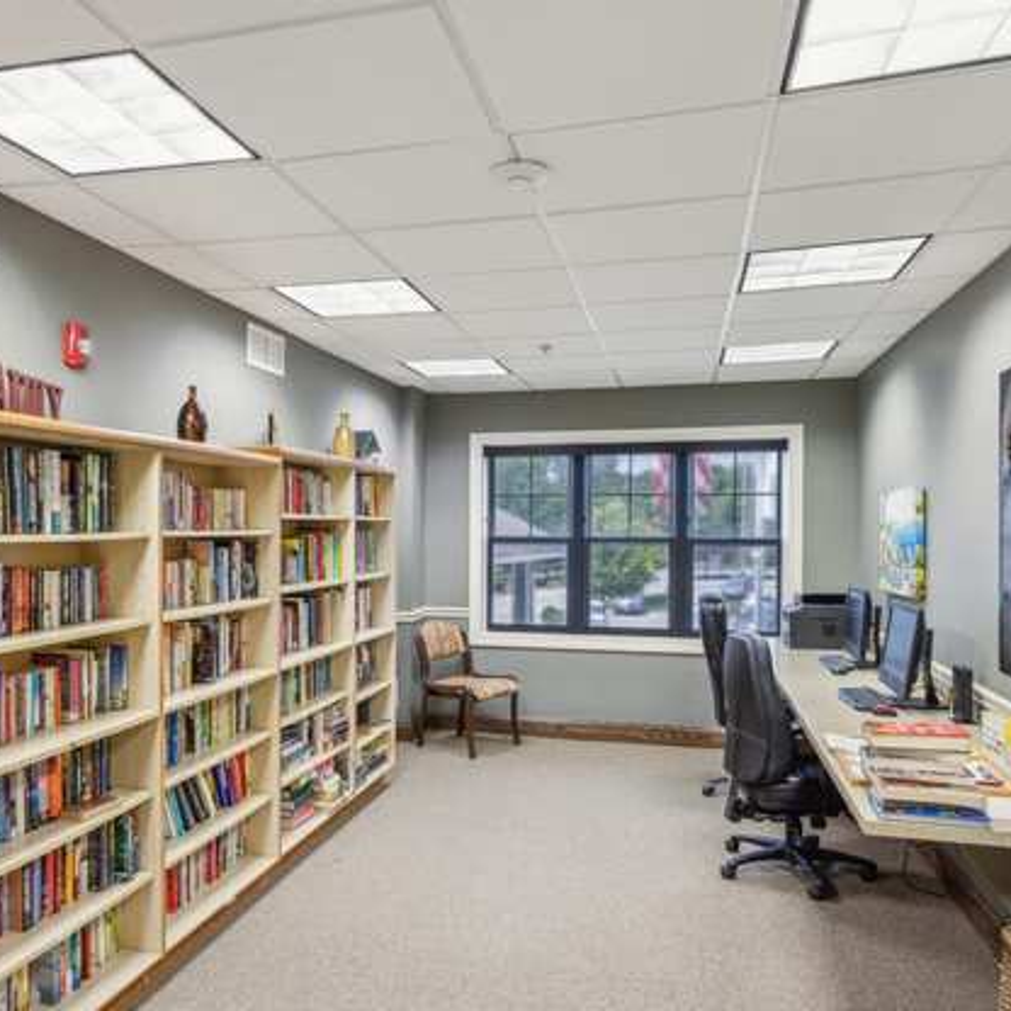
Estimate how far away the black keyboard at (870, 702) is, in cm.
382.3
